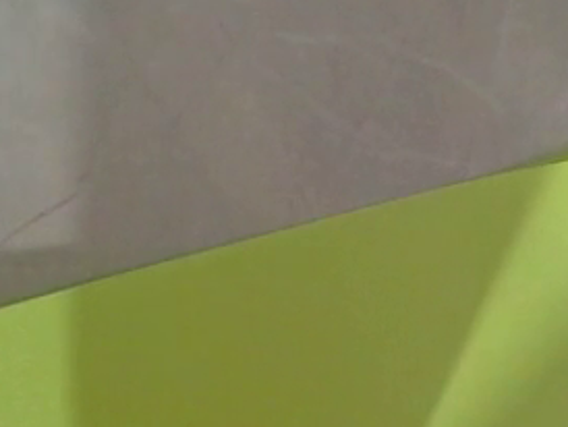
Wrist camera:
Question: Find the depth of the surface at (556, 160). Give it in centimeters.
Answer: 9.4

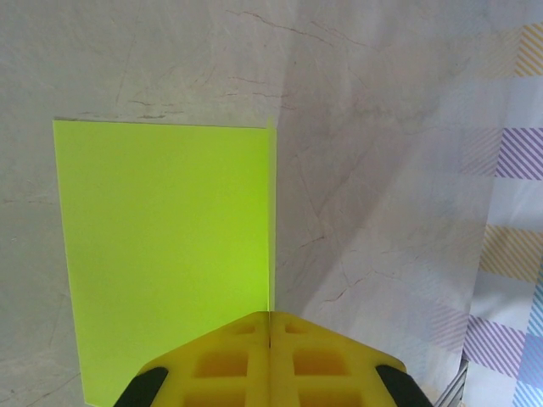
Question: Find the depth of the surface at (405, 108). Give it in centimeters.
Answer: 26.0

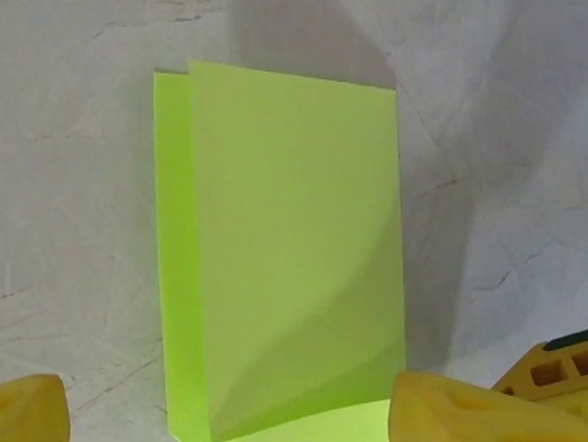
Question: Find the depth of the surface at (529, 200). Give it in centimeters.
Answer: 27.0

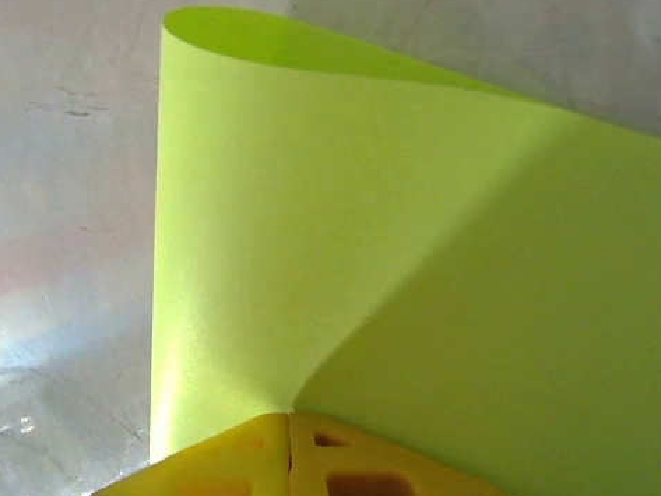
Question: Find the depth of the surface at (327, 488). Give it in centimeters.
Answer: 7.0

